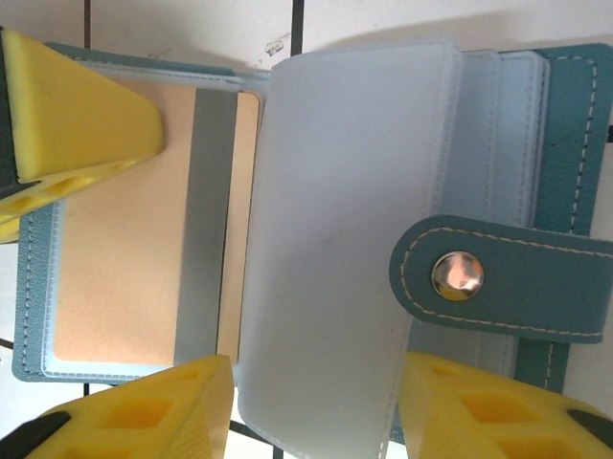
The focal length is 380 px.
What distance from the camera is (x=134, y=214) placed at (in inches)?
4.50

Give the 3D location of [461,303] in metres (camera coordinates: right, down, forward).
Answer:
(0.031, 0.014, 0.076)

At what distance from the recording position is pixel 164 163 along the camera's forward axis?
0.115 metres

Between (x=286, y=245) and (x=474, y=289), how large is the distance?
0.150ft

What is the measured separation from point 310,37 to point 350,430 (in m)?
0.112

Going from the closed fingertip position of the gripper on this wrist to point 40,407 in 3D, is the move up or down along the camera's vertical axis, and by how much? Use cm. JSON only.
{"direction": "down", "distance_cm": 5.3}

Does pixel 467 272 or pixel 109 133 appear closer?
pixel 467 272

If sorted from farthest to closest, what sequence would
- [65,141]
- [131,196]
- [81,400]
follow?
1. [131,196]
2. [65,141]
3. [81,400]

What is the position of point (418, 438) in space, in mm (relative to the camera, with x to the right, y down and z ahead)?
(23, 42, 77)

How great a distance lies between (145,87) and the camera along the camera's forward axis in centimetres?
11.5

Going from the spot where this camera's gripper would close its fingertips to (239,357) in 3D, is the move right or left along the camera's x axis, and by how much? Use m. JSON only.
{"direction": "left", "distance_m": 0.022}

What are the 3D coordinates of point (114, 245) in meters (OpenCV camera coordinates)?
(-0.058, 0.004, 0.113)

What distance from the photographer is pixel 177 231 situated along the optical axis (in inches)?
4.55

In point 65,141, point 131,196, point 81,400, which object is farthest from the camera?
point 131,196

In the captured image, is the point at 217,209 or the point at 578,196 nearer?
the point at 578,196

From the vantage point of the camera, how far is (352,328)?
3.52 inches

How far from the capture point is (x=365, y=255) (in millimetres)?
88

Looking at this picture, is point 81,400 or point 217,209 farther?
point 217,209

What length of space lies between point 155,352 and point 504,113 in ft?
0.379

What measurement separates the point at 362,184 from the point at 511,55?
0.046 meters

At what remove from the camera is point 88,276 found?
0.112 meters

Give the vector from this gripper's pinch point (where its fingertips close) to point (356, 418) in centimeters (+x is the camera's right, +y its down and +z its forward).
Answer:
(1.0, 1.1, 0.0)

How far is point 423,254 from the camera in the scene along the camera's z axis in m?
0.075

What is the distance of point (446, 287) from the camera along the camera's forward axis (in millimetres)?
76

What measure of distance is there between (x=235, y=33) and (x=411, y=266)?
0.331 feet

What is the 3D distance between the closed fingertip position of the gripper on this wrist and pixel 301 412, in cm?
1.6

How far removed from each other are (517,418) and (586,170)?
2.19 inches
